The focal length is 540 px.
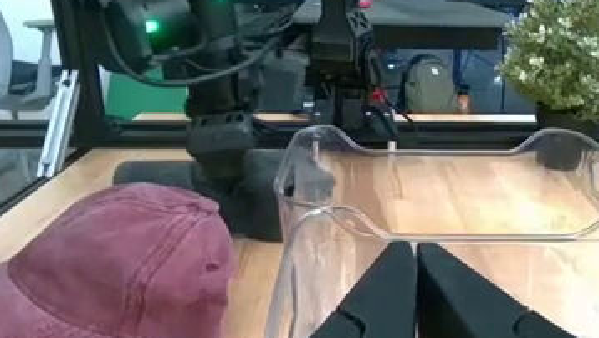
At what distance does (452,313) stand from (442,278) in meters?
0.011

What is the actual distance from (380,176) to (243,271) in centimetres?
26.4

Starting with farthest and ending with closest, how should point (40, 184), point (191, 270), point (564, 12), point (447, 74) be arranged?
point (447, 74) > point (40, 184) > point (564, 12) > point (191, 270)

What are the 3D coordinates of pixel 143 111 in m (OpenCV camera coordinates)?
(-0.267, -0.100, 0.979)

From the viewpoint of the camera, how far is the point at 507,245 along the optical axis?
0.495 m

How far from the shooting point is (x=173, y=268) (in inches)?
14.54

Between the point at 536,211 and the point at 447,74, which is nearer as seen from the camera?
the point at 536,211

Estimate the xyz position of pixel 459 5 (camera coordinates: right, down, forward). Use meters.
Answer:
(0.422, -0.430, 1.377)

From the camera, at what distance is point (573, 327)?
1.229 ft

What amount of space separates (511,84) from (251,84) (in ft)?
1.088

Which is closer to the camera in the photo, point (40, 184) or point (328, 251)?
point (328, 251)

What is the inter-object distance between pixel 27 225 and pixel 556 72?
1.942 feet

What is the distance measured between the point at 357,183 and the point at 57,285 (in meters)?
0.365

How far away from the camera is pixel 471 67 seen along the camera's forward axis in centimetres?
326.9

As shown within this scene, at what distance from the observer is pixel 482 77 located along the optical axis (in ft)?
10.705

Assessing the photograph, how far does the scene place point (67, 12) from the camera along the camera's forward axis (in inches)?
29.60

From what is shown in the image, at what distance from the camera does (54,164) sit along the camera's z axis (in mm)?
736

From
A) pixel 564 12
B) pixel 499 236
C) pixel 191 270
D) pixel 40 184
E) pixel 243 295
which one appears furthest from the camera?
pixel 40 184

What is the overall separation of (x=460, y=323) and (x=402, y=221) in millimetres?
494

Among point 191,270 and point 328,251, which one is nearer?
point 191,270

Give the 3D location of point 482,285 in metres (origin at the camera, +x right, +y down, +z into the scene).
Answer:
(0.028, 0.018, 0.079)

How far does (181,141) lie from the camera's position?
815 millimetres

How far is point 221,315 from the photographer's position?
373mm
